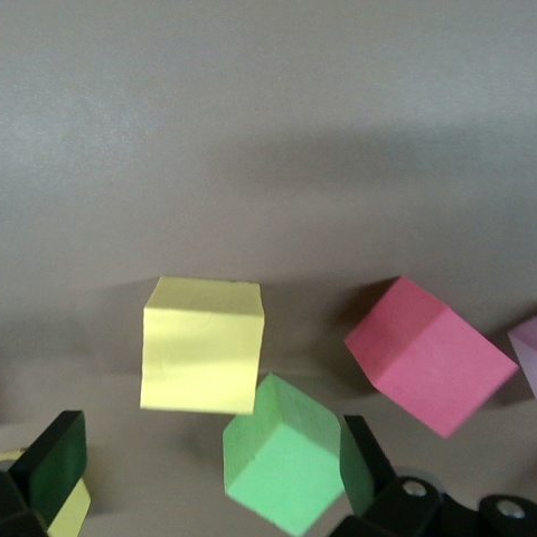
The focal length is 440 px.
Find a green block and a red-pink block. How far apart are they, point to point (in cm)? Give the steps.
Green block: pixel (280, 448), depth ≈ 25.3 cm
Red-pink block: pixel (417, 351), depth ≈ 23.9 cm
Difference across the image ≈ 9.5 cm
Depth difference = 25.3 - 23.9 = 1.4 cm
Straight-line distance = sqrt(difference across the image^2 + depth difference^2) = sqrt(9.5^2 + 1.4^2) = 9.6 cm
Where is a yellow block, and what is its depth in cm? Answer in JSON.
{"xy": [204, 324], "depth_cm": 22.9}
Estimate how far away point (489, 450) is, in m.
0.332
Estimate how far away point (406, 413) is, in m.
0.320
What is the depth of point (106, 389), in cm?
30.6
